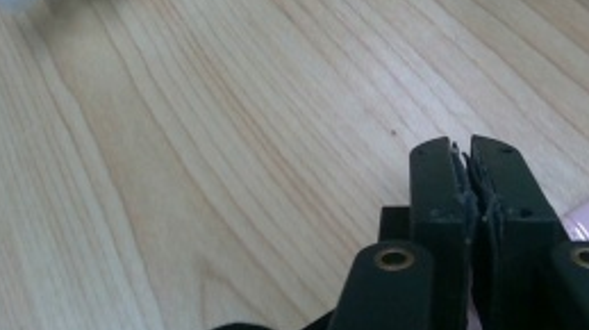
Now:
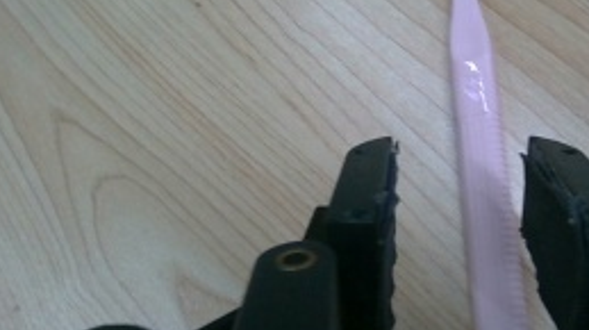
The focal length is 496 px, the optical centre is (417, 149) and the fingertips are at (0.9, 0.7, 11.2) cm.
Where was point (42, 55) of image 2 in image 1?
[189, 179]
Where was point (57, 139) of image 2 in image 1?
[201, 302]
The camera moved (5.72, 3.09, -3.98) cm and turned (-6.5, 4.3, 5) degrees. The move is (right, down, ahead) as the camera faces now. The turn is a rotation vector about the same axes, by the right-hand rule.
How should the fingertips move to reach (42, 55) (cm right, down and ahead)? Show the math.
Same point in image 1: (189, 179)
Lens distortion: small
Corrected for the turn = (189, 179) rotated by (6.5, -4.3, -5) degrees = (144, 145)
Shift in x = 144 - 42 = 102 px
Pixels from centre = 144 - 417 = -273 px
Depth = (focal length * move right - pixels from centre * move ahead) / shift = (496 * 5.72 - (-273) * (-3.98)) / 102 = (2837.12 - 1086.54) / 102 = 1750.58 / 102 = 17.2 cm
Right of the camera: about -13.2 cm
Down from the camera: about -3.3 cm
From the fingertips = (right, down, depth) - fingertips = (-13.2, -3.3, 17.2) - (0.9, 0.7, 11.2) = (-14.1, -4.0, 6.0) cm
Between the fingers? no
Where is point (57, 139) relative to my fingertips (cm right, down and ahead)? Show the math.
Same point in image 1: (201, 302)
Lens distortion: small
Corrected for the turn = (201, 302) rotated by (6.5, -4.3, -5) degrees = (175, 266)
Shift in y = 266 - 139 = 127 px
Pixels from centre = 266 - 149 = 117 px
Depth = (focal length * move down - pixels from centre * move ahead) / shift = (496 * 3.09 - 117 * (-3.98)) / 127 = (1532.64 - (-465.66)) / 127 = 1998.3 / 127 = 15.7 cm
Right of the camera = (x - centre x) * depth / focal length = (57 - 417) * 15.7 / 496 = -11.4 cm
Down from the camera = (y - centre y) * depth / focal length = (139 - 149) * 15.7 / 496 = -0.3 cm
From the fingertips = (right, down, depth) - fingertips = (-11.4, -0.3, 15.7) - (0.9, 0.7, 11.2) = (-12.3, -1.0, 4.5) cm
Between the fingers? no
